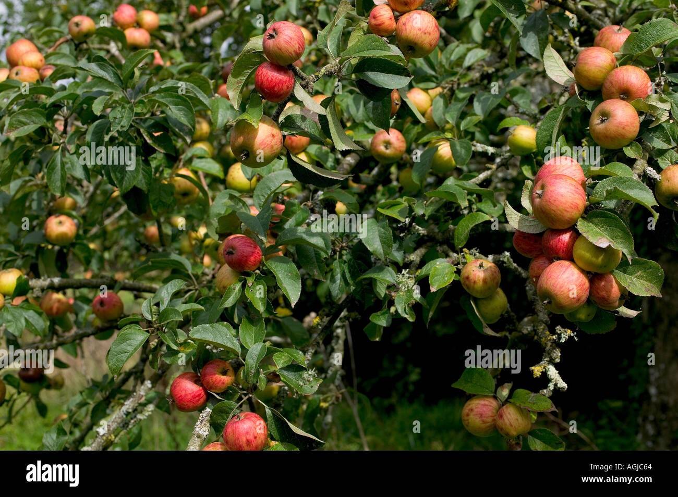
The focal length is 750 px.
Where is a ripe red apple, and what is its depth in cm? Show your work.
Pixel: (558, 201)
Opposite edges: (533, 188), (582, 213)
Size in pixels = sqrt((582 - 533)**2 + (213 - 188)**2) = 55 px
True size ~ 6.8 cm
Depth = focal length * true size / size in pixels = 750 * 6.8 / 55 = 92.7 cm
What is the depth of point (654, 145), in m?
1.01
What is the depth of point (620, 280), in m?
0.93
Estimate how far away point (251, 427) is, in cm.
92.8
